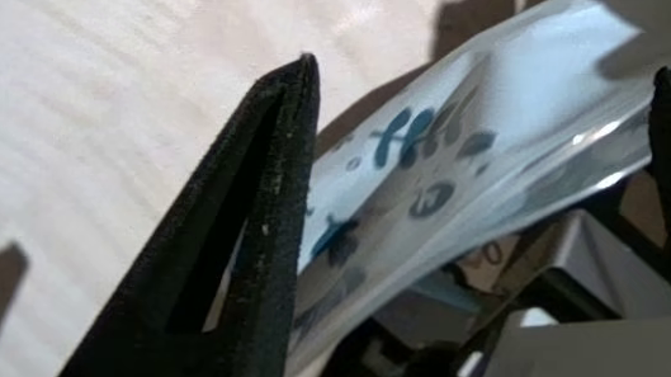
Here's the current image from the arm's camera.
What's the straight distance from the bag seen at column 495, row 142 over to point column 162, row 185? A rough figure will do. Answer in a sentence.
The straight-line distance between the bag seen at column 495, row 142 and point column 162, row 185 is 5 in.
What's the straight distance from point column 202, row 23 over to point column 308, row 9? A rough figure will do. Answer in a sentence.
The straight-line distance between point column 202, row 23 and point column 308, row 9 is 2 in.
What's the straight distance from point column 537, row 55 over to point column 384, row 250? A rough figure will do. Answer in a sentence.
The straight-line distance between point column 537, row 55 and point column 384, row 250 is 3 in.
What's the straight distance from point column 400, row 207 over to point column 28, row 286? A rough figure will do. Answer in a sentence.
The straight-line distance between point column 400, row 207 and point column 28, row 286 is 5 in.
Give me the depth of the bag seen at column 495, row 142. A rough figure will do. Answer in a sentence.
Looking through the camera, the bag seen at column 495, row 142 is about 9 in away.
